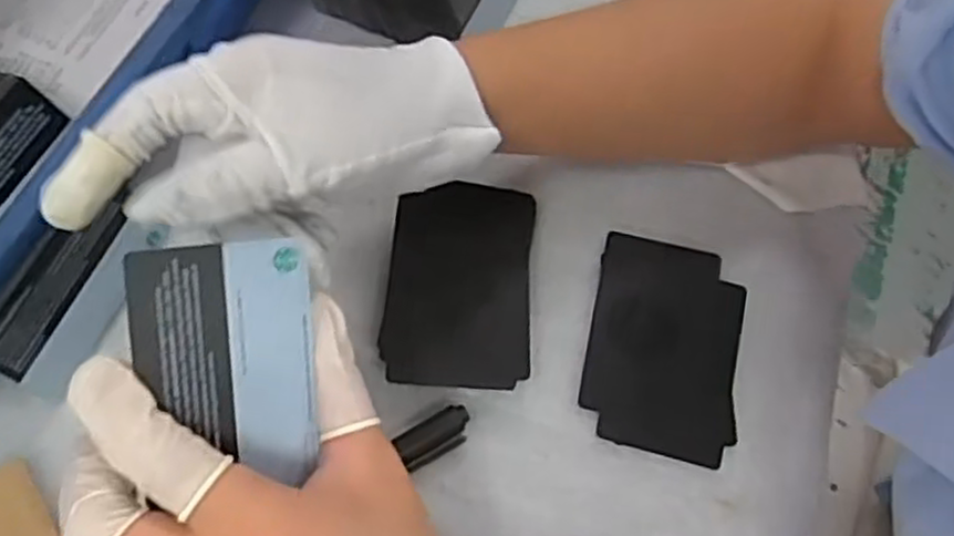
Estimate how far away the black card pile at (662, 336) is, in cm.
36.3
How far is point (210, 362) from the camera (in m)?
0.251
